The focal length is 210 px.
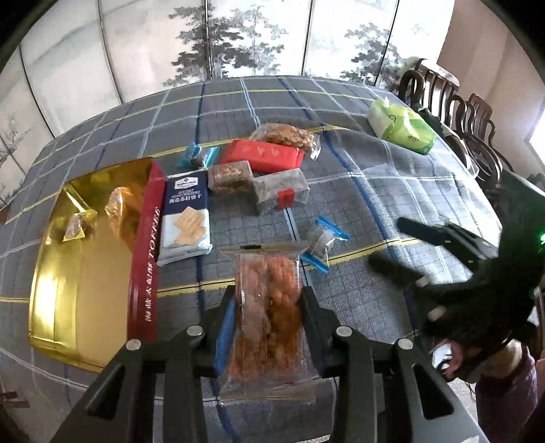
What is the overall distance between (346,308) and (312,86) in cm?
54.7

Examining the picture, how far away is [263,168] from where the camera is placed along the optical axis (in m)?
0.26

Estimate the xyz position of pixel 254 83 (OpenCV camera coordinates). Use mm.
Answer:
(-37, -393, 437)

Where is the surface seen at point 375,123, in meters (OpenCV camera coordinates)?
(0.214, -0.224, 0.334)

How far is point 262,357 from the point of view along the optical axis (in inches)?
3.66

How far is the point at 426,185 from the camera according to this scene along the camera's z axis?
28.5 cm

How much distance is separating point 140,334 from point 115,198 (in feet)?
0.48

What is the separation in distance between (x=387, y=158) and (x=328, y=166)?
0.12 meters

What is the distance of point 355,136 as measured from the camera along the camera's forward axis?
302mm

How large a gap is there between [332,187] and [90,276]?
328 millimetres

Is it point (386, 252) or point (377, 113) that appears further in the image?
point (377, 113)

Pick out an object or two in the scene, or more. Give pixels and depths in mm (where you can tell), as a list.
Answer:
- blue cracker pack (185,218): 208 mm
- open gold toffee tin (81,273)

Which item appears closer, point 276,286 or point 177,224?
point 276,286

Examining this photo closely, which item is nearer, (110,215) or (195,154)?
(110,215)

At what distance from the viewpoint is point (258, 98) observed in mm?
384

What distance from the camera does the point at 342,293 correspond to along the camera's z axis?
0.19m

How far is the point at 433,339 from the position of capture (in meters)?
0.16

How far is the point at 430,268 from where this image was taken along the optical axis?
0.21 meters
